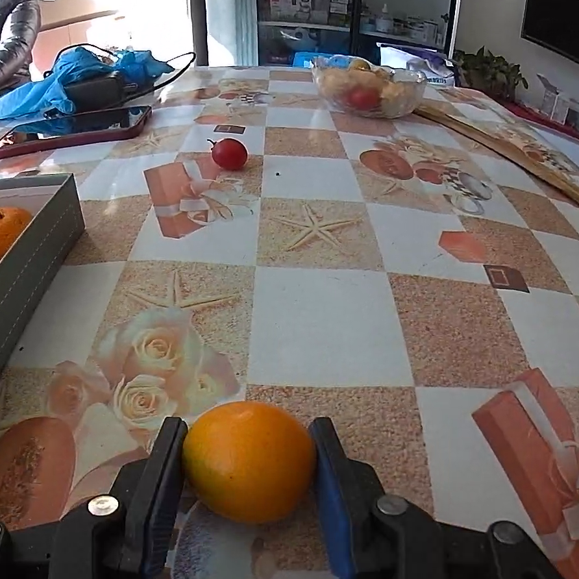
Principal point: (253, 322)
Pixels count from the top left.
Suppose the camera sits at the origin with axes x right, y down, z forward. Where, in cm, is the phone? [-11.4, -18.8, 31.5]
